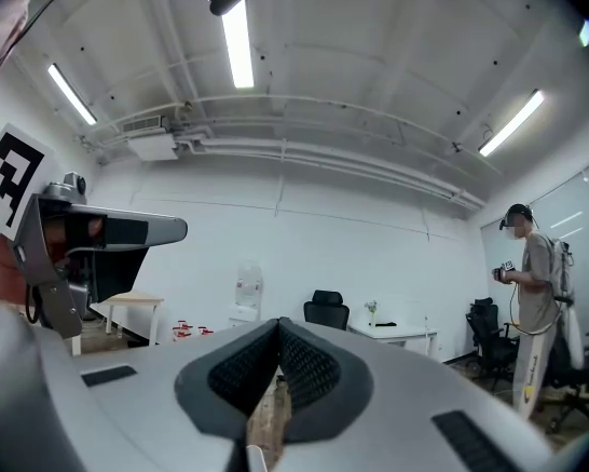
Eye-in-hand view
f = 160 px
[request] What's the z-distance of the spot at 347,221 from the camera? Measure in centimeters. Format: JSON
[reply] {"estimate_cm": 225}
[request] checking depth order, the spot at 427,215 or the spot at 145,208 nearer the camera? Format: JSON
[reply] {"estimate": "spot at 145,208"}
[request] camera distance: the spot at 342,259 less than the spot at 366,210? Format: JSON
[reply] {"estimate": true}
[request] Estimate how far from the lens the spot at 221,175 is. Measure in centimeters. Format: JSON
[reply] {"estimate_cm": 232}
